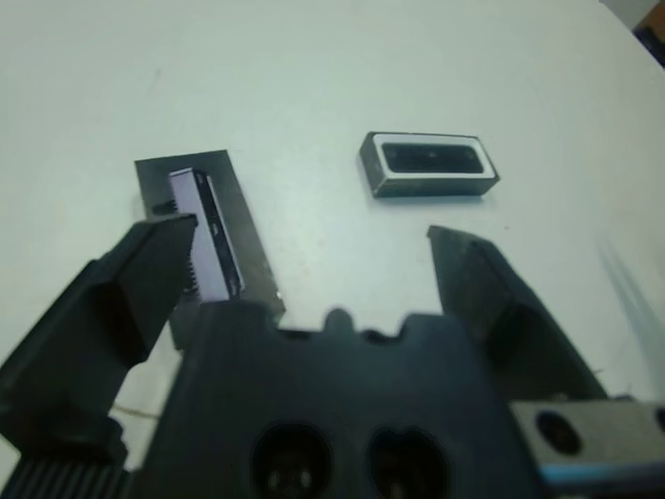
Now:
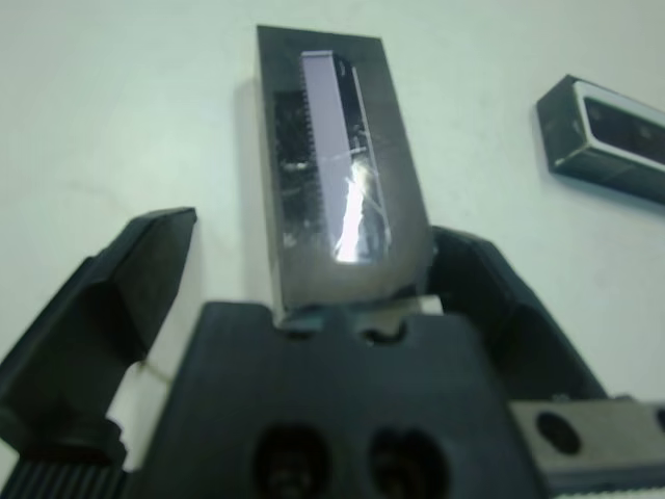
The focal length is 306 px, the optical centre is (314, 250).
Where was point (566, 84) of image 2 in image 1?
[369, 138]
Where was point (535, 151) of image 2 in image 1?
[362, 185]
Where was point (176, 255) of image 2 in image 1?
on the gripper
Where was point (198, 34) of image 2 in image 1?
[94, 165]
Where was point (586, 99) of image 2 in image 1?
[383, 145]
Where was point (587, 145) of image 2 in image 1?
[385, 178]
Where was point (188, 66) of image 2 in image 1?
[91, 191]
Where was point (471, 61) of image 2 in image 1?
[306, 133]
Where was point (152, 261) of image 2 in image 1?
on the gripper
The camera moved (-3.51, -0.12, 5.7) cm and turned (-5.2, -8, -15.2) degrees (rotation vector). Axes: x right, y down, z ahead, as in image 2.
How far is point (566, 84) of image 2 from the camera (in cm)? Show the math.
Same point in image 1: (369, 138)
Lens distortion: small
Corrected for the turn = (369, 138) rotated by (5.2, 8, 15.2) degrees = (451, 126)
Disparity in x = 451 − 566 = -115 px
Pixels from centre = 451 − 314 = 137 px
Depth = (focal length × move right − pixels from centre × move ahead) / disparity = (306 × (-3.51) − 137 × 5.7) / (-115) = (-1074.06 − 780.9) / (-115) = -1854.96 / (-115) = 16.1 cm
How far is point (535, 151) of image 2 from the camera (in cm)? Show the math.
Same point in image 1: (362, 185)
Lens distortion: small
Corrected for the turn = (362, 185) rotated by (5.2, 8, 15.2) degrees = (429, 174)
Disparity in x = 429 − 535 = -106 px
Pixels from centre = 429 − 314 = 115 px
Depth = (focal length × move right − pixels from centre × move ahead) / disparity = (306 × (-3.51) − 115 × 5.7) / (-106) = (-1074.06 − 655.5) / (-106) = -1729.56 / (-106) = 16.3 cm
